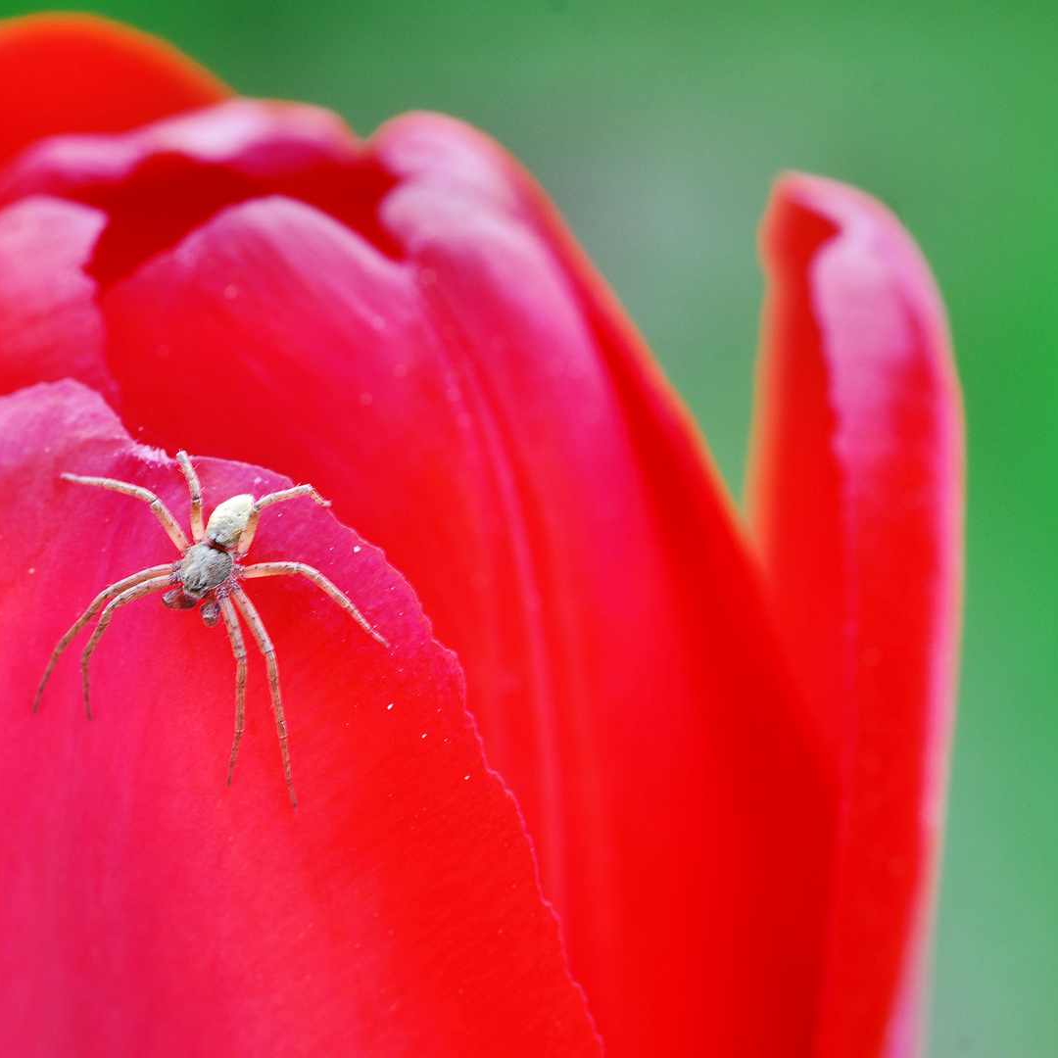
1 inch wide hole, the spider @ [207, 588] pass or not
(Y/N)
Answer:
Y
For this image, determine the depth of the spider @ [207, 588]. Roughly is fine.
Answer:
About 8 centimeters.
